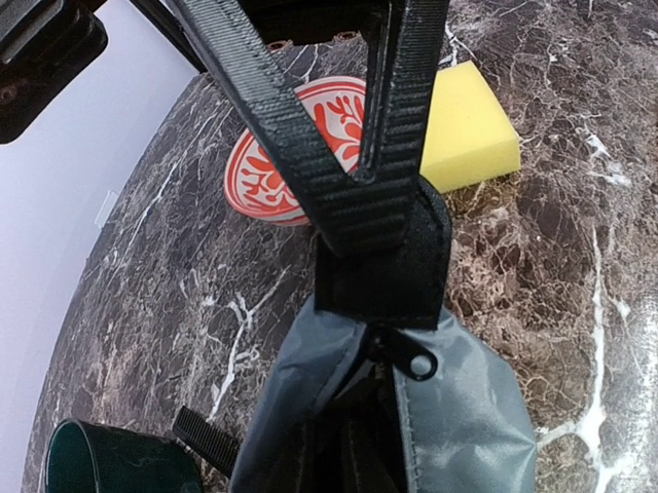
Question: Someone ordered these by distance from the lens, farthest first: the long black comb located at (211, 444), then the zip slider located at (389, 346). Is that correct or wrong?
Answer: correct

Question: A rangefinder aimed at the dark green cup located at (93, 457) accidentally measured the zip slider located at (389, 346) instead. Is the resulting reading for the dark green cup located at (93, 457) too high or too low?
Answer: too low

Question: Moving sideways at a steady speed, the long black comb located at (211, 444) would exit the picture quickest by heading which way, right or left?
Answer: left

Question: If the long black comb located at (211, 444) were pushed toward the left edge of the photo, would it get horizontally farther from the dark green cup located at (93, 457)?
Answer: no

